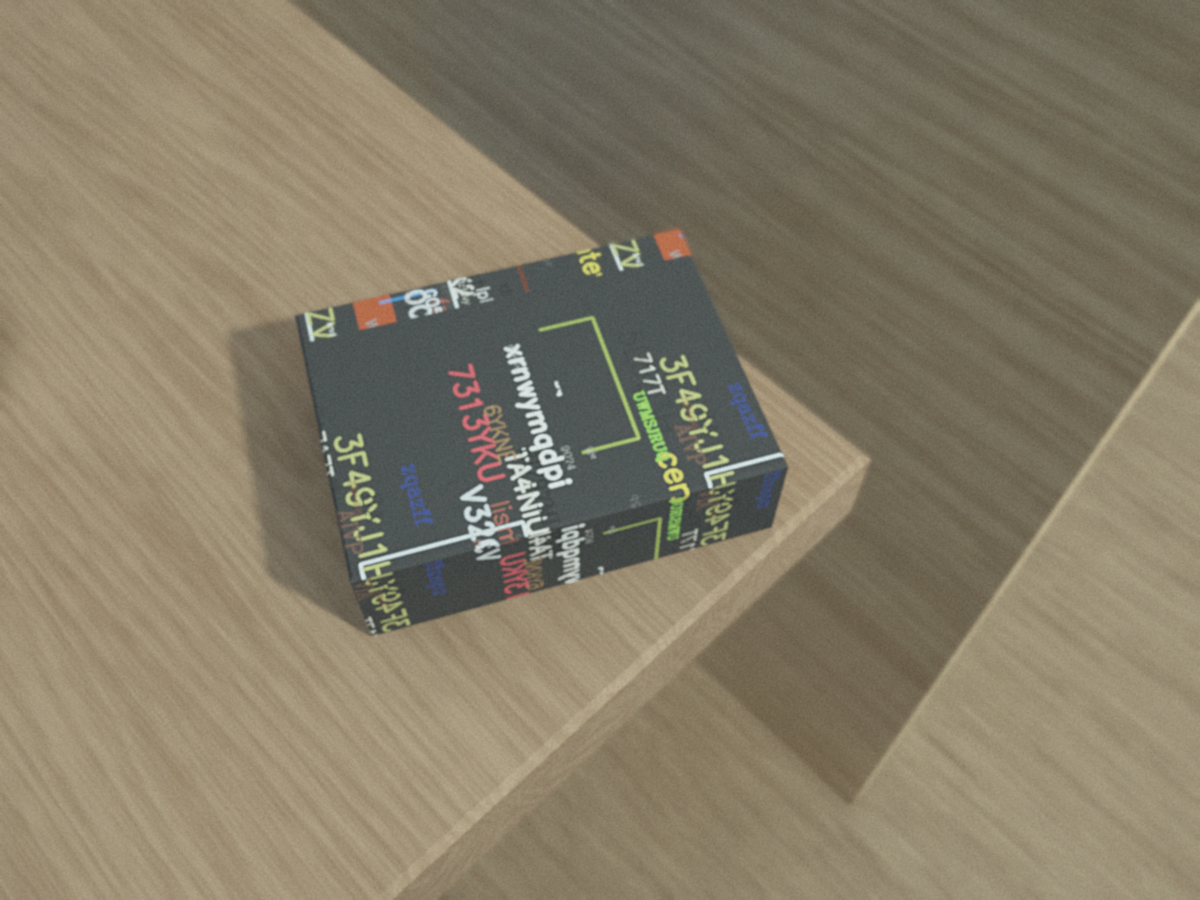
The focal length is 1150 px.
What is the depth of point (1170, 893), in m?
1.11
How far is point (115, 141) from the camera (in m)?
0.34
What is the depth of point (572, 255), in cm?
27.7
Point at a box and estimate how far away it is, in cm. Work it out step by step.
Pixel: (534, 429)
Edge pixels: (328, 477), (741, 366)
Apparent span = √((741 - 328)² + (477 - 366)²) = 428 px
Physical span ≈ 9.4 cm
Depth = focal length × physical span / apparent span = 1150 × 9.4 / 428 = 25.3 cm
